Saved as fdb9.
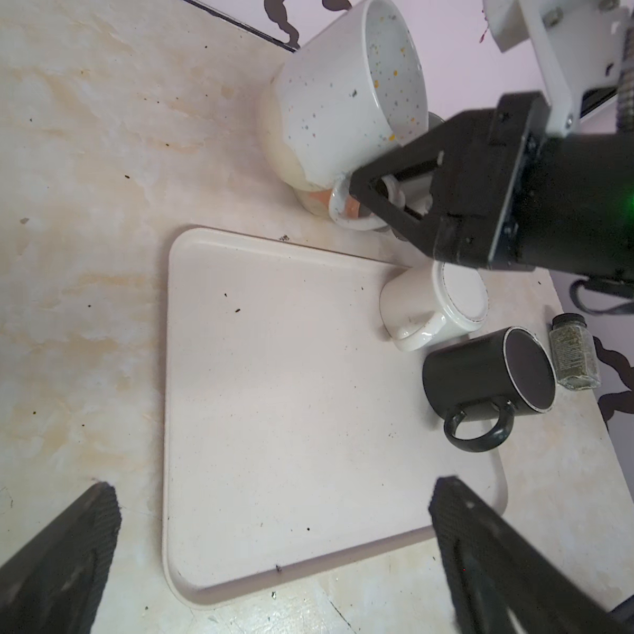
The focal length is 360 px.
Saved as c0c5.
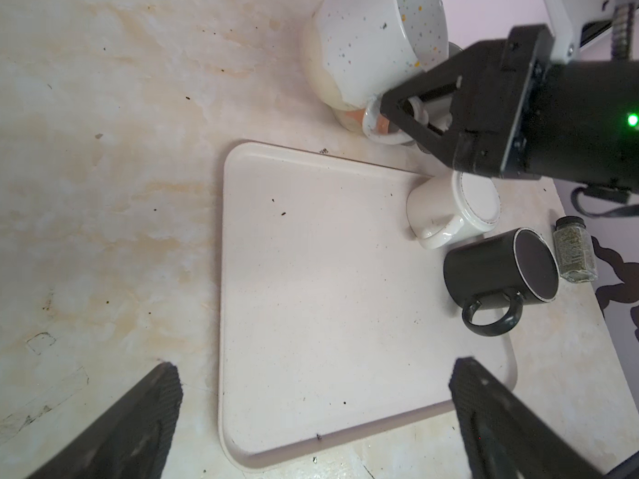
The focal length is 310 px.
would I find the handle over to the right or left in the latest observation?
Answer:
Right
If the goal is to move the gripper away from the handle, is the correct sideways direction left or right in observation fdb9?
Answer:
Left
